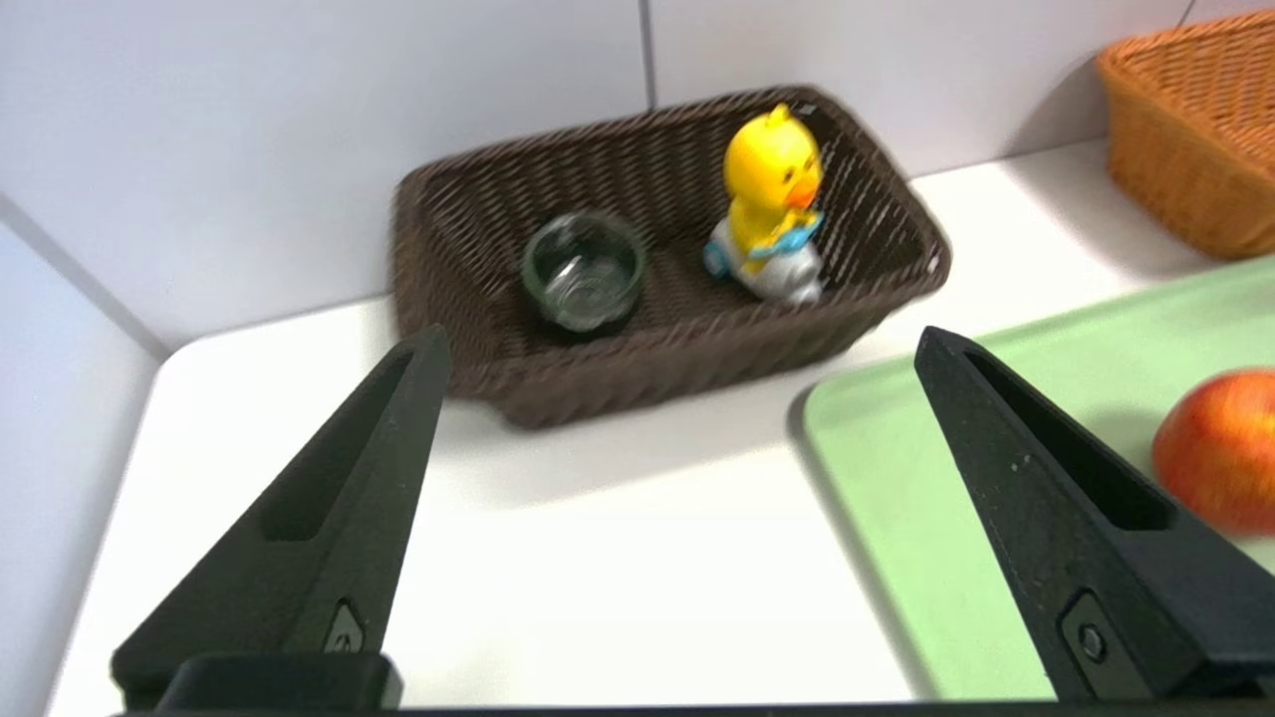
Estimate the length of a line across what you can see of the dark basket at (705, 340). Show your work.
Physical span ~ 29.7 cm
Edges: (398, 311), (917, 201)
Span in the image = sqrt((917 - 398)**2 + (311 - 201)**2) = 531 px
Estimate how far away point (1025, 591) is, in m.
0.092
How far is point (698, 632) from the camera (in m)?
0.326
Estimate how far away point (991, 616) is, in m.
0.313
